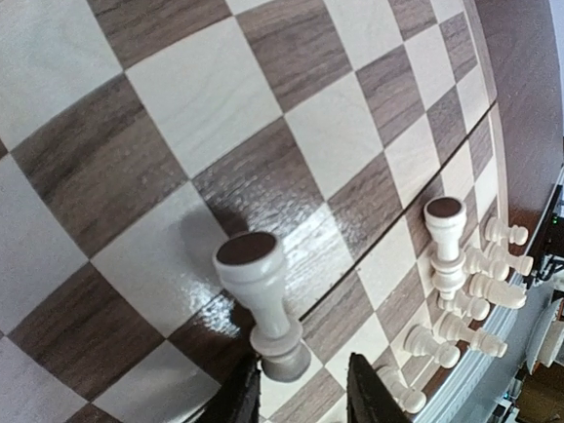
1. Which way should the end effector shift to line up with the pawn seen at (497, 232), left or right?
Right.
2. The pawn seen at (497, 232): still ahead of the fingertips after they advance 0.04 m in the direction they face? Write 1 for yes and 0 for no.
1
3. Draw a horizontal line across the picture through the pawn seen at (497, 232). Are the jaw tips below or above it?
Below.
